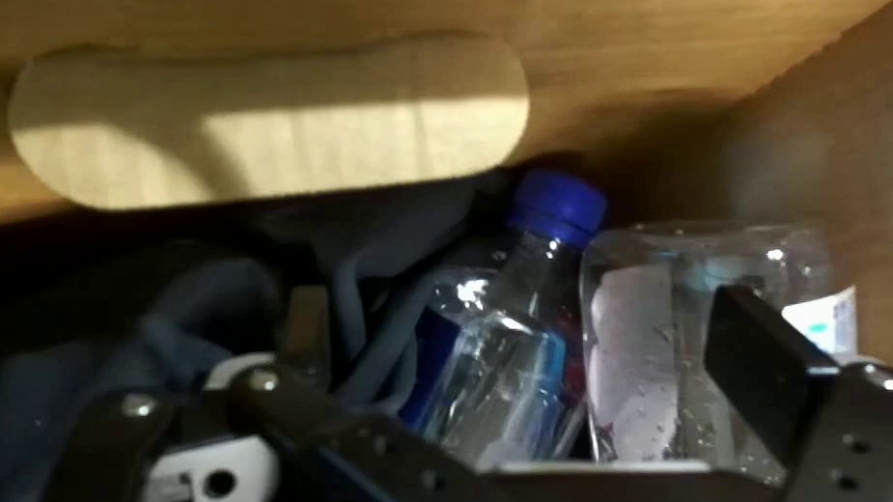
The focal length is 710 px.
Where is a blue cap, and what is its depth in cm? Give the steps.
Position in the image: (556, 211)
Endpoints: (516, 193), (602, 219)
Size in the image = sqrt((602 - 516)^2 + (219 - 193)^2) = 90 px
Physical size ≈ 2.9 cm
Distance = focal length * physical size / size in the image = 710 * 2.9 / 90 = 22.9 cm
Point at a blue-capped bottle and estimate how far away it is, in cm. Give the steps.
Position in the image: (496, 402)
Endpoints: (427, 310), (579, 325)
Size in the image = sqrt((579 - 427)^2 + (325 - 310)^2) = 153 px
Physical size ≈ 4.7 cm
Distance = focal length * physical size / size in the image = 710 * 4.7 / 153 = 21.8 cm
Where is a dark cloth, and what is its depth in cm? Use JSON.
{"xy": [144, 320], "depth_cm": 17.5}
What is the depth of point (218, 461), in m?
0.112
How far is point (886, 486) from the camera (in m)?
0.086
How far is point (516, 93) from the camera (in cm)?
15.5
